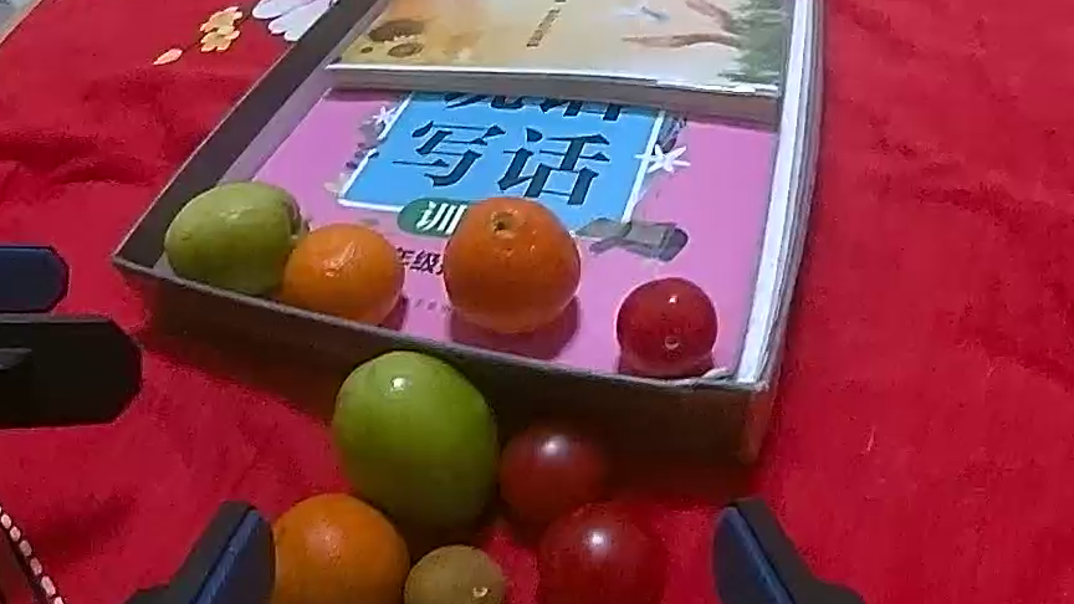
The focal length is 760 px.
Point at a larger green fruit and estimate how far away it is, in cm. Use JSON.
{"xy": [418, 440], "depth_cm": 19.1}
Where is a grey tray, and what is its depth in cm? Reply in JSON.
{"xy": [756, 397], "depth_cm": 17.6}
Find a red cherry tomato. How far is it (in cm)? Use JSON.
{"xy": [666, 328], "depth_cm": 20.3}
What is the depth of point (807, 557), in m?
0.175
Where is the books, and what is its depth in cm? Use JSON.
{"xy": [583, 40], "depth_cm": 32.8}
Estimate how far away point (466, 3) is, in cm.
37.3
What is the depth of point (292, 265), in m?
0.238
